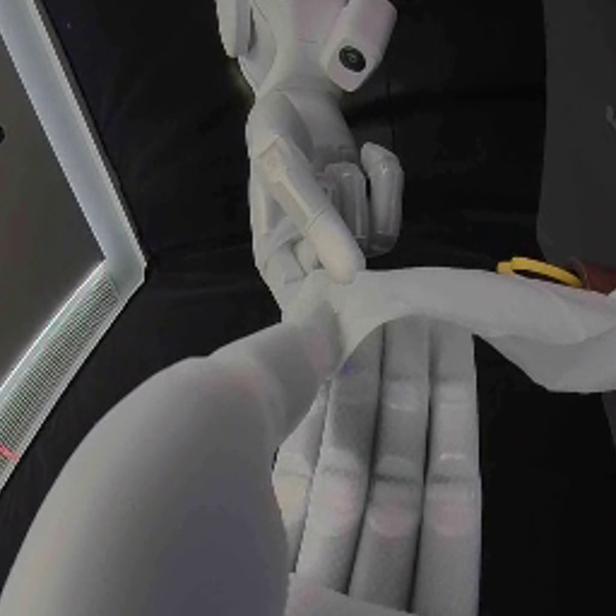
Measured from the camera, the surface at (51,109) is 109.9 cm away.
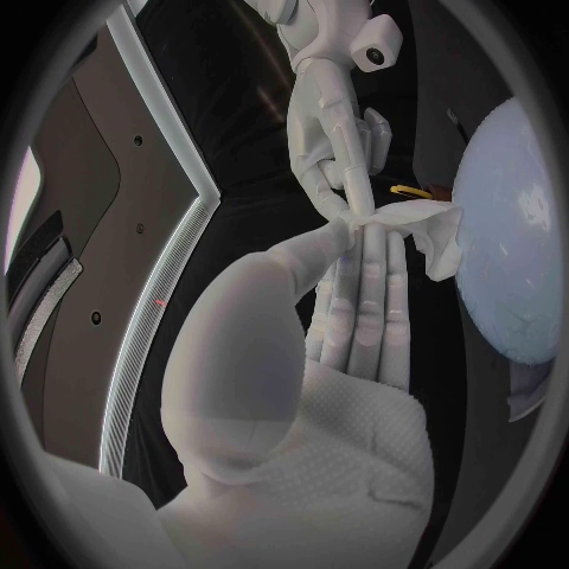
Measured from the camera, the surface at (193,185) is 124.3 cm away.
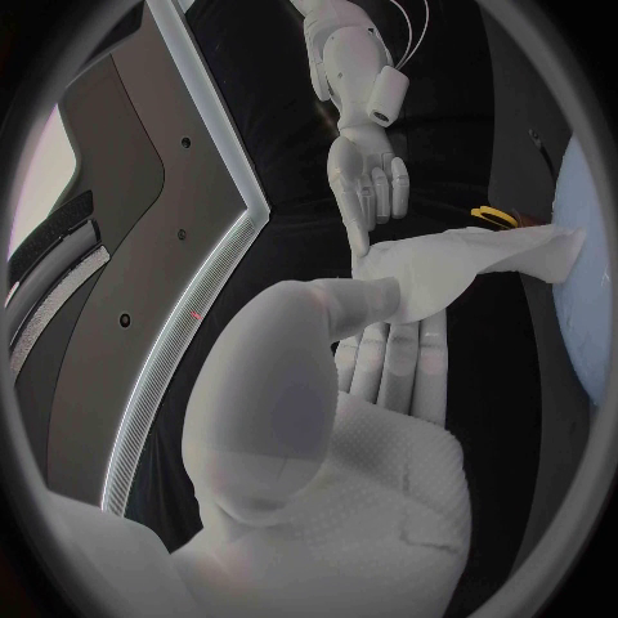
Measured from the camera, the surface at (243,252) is 143.9 cm away.
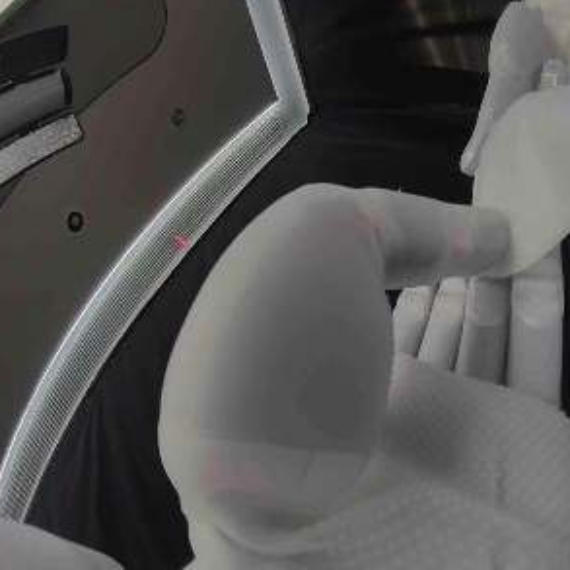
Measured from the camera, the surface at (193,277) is 126.9 cm away.
